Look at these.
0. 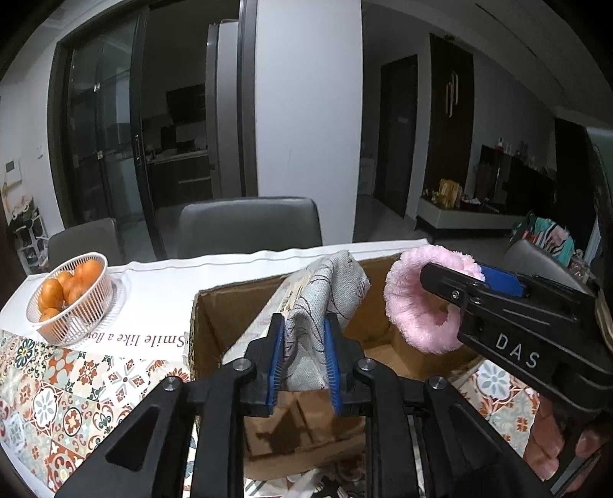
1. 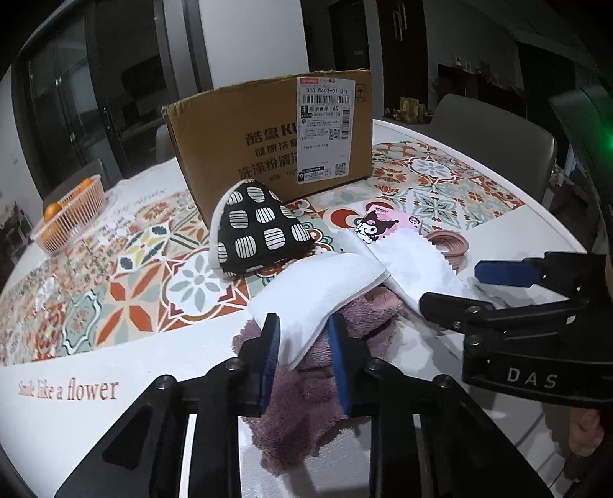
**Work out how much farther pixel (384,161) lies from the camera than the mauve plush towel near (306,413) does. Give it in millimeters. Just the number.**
239

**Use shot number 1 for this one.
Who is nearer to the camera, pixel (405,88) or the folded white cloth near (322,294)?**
folded white cloth near (322,294)

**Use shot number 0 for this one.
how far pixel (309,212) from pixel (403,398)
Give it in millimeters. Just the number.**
528

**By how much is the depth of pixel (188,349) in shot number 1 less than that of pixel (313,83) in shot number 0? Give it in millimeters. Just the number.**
826

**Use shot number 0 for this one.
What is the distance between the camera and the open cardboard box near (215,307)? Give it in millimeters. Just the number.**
199

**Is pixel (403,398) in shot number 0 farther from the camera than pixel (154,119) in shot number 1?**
no

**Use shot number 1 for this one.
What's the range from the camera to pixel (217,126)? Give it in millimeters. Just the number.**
181

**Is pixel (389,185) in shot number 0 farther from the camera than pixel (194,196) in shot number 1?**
yes

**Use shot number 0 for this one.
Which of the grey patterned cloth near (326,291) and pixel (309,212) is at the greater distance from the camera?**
pixel (309,212)

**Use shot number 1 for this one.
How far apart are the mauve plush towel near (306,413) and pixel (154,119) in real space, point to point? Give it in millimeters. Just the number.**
3728

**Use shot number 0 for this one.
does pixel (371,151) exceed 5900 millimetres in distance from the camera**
no

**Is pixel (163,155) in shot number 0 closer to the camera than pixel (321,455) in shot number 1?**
no

